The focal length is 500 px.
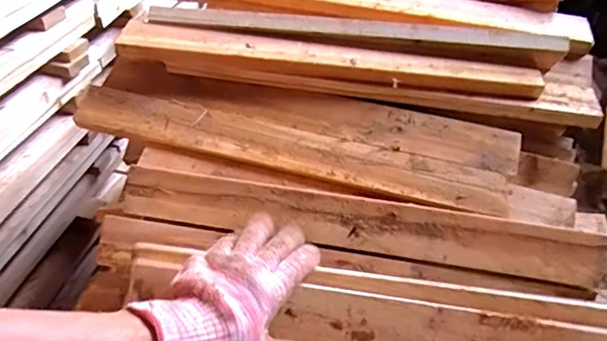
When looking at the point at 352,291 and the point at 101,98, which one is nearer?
the point at 352,291

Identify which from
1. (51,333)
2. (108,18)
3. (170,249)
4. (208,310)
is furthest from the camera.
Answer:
(108,18)

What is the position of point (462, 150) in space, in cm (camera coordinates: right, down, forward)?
(17.5, -2.2, 55.3)

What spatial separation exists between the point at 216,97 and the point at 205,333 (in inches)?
11.86

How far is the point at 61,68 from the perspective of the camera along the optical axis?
762 millimetres

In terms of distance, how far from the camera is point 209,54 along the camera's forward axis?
57.5 cm

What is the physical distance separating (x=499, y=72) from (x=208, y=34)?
1.106ft

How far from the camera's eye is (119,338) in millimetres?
334

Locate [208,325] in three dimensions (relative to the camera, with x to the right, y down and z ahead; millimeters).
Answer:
(-71, 117, 379)

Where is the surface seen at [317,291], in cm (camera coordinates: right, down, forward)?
(1.3, 10.9, 45.3)

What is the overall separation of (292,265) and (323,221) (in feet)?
0.249

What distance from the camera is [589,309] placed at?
18.20 inches

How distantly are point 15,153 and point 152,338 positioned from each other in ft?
1.720

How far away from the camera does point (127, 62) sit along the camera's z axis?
596 mm

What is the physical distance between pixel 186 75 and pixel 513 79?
37.6 cm

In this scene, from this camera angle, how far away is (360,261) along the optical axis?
501mm

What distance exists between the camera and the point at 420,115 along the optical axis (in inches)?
22.44

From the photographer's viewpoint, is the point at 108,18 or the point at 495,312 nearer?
the point at 495,312

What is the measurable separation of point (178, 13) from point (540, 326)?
20.10 inches

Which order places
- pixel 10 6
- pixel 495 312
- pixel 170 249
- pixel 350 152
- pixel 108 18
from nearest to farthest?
pixel 495 312 < pixel 170 249 < pixel 350 152 < pixel 10 6 < pixel 108 18

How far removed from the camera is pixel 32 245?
799mm

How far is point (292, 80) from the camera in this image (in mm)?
581

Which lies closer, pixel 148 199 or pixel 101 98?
pixel 148 199
